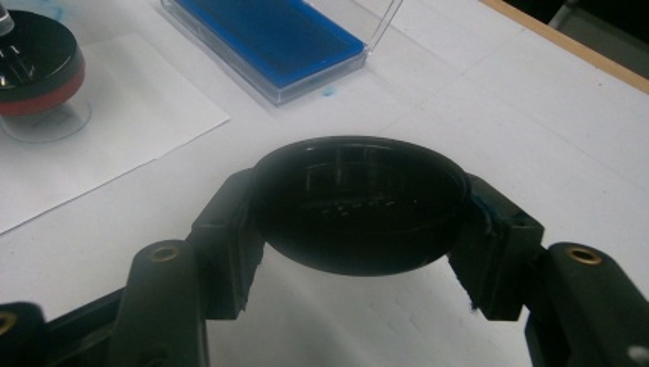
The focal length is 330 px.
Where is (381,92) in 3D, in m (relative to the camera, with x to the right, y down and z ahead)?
(0.043, -0.067, 0.241)

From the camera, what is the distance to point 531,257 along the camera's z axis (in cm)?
7.0

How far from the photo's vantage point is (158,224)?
152 mm

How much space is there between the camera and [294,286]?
0.147 metres

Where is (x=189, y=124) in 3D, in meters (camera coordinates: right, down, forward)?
(-0.076, -0.034, 0.189)

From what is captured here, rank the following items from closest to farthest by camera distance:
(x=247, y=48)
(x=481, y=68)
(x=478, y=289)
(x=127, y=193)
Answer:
(x=478, y=289) < (x=127, y=193) < (x=247, y=48) < (x=481, y=68)

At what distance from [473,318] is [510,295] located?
94 millimetres

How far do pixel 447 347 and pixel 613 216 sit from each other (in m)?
0.156

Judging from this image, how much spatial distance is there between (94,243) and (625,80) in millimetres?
515

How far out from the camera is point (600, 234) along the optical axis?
200 mm

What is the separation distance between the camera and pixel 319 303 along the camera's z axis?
0.476 feet

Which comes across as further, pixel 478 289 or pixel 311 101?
pixel 311 101

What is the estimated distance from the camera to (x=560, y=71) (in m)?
0.313

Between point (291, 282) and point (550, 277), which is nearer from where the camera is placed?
point (550, 277)

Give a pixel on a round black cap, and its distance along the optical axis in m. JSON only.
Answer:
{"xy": [360, 196], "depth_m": 0.093}

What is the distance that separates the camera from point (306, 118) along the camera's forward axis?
0.211 meters

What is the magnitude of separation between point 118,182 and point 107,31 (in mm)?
130

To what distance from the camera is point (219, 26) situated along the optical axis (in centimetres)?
22.5

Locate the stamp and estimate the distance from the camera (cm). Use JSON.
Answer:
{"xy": [29, 69], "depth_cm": 13.9}
